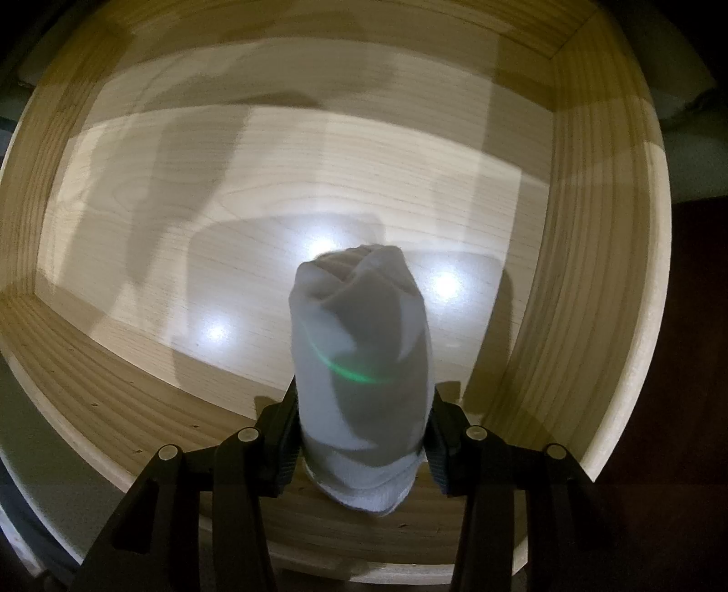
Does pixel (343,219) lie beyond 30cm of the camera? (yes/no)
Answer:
no
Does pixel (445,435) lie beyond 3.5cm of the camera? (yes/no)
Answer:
yes
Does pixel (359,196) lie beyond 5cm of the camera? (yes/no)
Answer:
yes
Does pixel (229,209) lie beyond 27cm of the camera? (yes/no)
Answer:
no
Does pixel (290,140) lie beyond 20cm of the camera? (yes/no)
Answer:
no
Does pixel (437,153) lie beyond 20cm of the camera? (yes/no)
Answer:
no
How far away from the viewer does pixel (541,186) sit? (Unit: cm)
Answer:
It's 11.6cm away.
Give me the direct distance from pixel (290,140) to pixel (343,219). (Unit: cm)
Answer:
Approximately 4.9cm.
